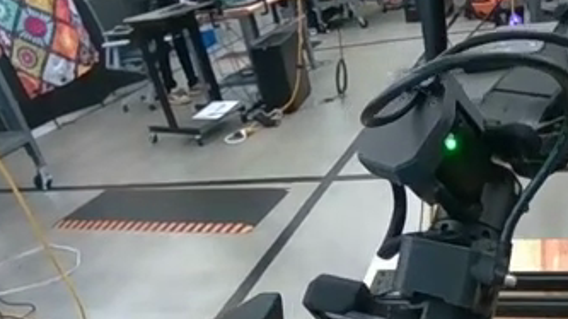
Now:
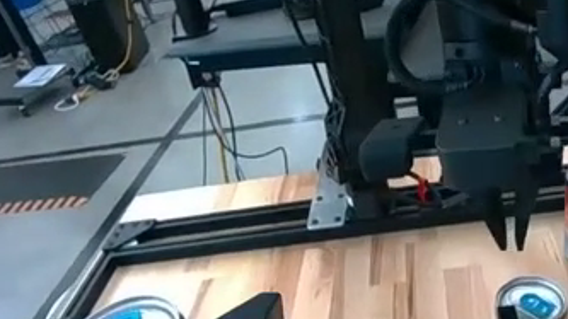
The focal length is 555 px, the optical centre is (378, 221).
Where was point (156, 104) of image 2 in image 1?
[316, 145]
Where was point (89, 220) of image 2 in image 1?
[253, 248]
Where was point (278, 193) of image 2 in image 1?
[541, 259]
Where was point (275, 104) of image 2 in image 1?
hidden
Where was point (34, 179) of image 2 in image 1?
[206, 204]
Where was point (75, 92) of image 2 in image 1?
[243, 127]
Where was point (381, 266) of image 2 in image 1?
out of view
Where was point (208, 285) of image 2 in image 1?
out of view
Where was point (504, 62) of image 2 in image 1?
moved
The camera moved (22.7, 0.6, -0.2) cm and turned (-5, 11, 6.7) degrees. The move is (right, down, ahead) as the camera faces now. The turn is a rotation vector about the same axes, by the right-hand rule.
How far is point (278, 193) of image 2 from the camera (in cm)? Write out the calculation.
Same point in image 1: (541, 259)
Lens distortion: small
Without the rotation = (541, 259) rotated by (5, -11, -6.7) degrees = (431, 198)
Shift in x = 431 - 278 = 153 px
Pixels from centre = 431 - 378 = 53 px
Depth = (focal length × move right - pixels from centre × move ahead) / shift = (555 × 22.7 - 53 × (-0.2)) / 153 = (12598.5 - (-10.6)) / 153 = 12609.1 / 153 = 82.4 cm
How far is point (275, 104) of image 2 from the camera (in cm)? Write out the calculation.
Same point in image 1: hidden, so can't triangulate
Estimated depth ≈ 311.4 cm
